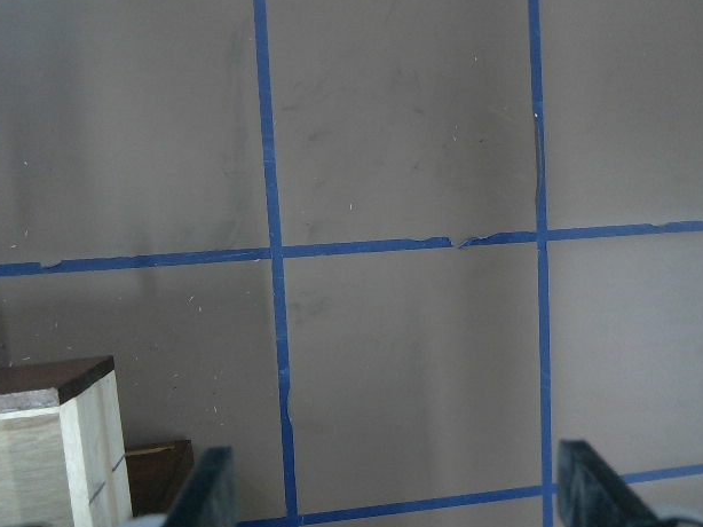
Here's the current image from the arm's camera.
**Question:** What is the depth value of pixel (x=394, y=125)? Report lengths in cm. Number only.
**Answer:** 45.8

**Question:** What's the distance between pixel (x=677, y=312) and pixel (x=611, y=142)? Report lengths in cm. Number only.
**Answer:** 17.5

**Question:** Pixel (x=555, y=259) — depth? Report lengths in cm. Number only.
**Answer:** 48.7

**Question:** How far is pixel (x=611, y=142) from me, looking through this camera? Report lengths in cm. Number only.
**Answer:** 48.4

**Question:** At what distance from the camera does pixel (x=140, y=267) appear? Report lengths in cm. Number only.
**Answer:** 44.2

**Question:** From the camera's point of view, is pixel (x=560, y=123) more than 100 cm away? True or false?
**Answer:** False.

